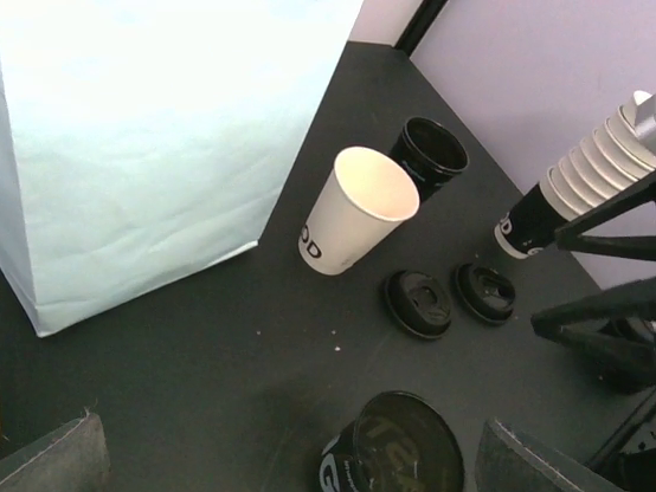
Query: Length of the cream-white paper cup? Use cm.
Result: 12.8 cm.
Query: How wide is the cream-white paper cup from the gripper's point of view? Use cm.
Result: 7.6 cm.
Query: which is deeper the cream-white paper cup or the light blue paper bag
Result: The cream-white paper cup.
